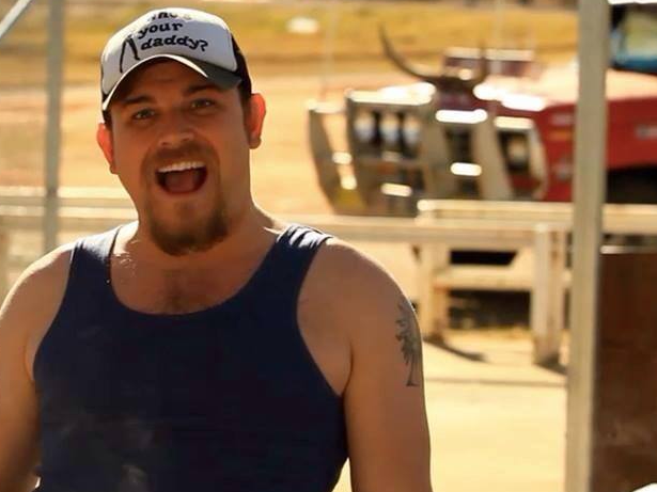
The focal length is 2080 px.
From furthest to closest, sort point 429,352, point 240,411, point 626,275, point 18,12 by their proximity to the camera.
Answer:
point 429,352
point 18,12
point 626,275
point 240,411

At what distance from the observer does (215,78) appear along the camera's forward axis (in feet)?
10.2

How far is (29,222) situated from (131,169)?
295 inches

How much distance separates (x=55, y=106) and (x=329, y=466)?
677 centimetres

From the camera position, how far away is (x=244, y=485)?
300 cm

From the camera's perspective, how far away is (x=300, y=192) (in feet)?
76.6

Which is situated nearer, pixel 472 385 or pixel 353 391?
pixel 353 391

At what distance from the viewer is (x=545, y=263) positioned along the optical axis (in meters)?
10.6

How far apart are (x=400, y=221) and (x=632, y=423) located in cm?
473

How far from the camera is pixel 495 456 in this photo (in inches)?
324

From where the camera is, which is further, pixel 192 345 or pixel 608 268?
pixel 608 268

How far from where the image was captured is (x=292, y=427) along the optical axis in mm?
3018

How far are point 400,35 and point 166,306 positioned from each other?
39244 millimetres

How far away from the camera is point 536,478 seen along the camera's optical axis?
25.5 ft

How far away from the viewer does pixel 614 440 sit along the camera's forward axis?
6.81 metres

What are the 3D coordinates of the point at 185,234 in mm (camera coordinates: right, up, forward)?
(-213, 17, 3100)

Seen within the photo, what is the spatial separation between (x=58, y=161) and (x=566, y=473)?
3.92 m

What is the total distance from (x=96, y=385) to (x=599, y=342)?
398cm

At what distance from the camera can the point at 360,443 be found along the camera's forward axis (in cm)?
307

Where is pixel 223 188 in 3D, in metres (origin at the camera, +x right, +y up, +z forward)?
(-0.16, 0.09, 3.09)

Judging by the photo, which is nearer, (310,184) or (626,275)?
(626,275)

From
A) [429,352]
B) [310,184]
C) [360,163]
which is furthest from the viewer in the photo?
[310,184]

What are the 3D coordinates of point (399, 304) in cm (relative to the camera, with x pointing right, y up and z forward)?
(11, -9, 313)
